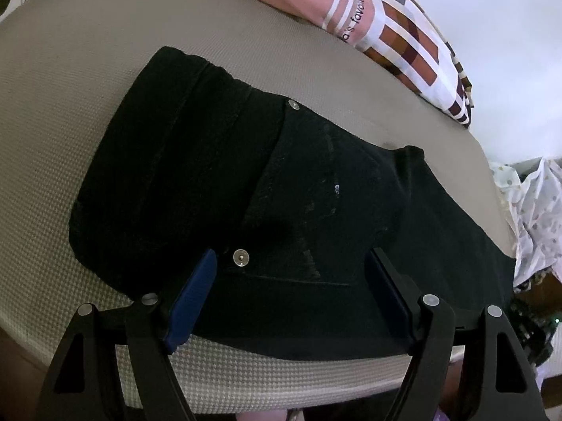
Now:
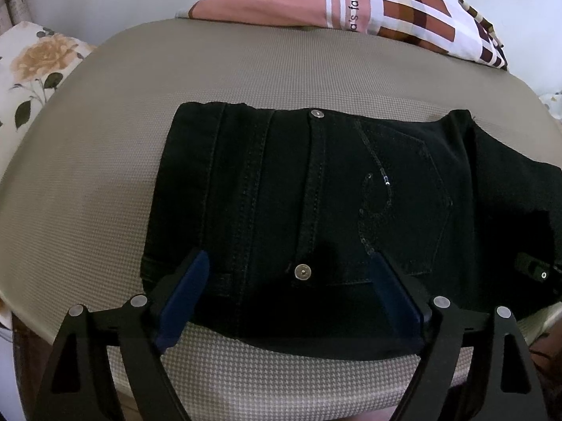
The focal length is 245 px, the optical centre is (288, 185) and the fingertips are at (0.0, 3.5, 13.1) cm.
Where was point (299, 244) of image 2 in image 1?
[241, 228]
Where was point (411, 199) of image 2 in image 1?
[352, 214]
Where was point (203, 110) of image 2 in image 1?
[185, 60]
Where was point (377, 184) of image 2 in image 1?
[328, 190]
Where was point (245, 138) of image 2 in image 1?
[216, 104]
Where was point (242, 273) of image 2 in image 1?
[178, 245]
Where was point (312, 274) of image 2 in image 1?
[249, 262]
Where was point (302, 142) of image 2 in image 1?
[271, 127]
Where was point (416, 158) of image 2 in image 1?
[367, 177]
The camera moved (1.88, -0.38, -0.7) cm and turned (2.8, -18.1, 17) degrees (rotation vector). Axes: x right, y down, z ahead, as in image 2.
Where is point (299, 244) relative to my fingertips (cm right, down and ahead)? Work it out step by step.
Same point in image 1: (241, 228)
Lens distortion: small
With the camera's turn undone = (241, 228) rotated by (-2.8, 18.1, -17) degrees = (335, 241)
Parallax in x = 335 − 299 = 36 px
Pixels from centre = 335 − 288 = 47 px
Depth = (focal length × move right − pixels from centre × move ahead) ÷ parallax = (245 × 1.88 − 47 × (-0.7)) ÷ 36 = (460.6 − (-32.9)) ÷ 36 = 493.5 ÷ 36 = 13.7 cm
Right of the camera = (x − centre x) × depth ÷ focal length = (299 − 288) × 13.7 ÷ 245 = 0.6 cm
Down from the camera = (y − centre y) × depth ÷ focal length = (244 − 185) × 13.7 ÷ 245 = 3.3 cm
Offset = (right, down, depth) − fingertips = (0.6, 3.3, 13.7) − (0.0, 3.5, 13.1) = (0.6, -0.2, 0.6) cm
Between the fingers? maybe
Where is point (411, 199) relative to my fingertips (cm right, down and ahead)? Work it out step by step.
Same point in image 1: (352, 214)
Lens distortion: too large to triangulate
Depth ≈ 16.6 cm
Right of the camera ≈ 9.2 cm
Down from the camera ≈ 1.0 cm
Offset = (right, down, depth) − fingertips = (9.2, 1.0, 16.6) − (0.0, 3.5, 13.1) = (9.2, -2.5, 3.5) cm
Between the fingers? no
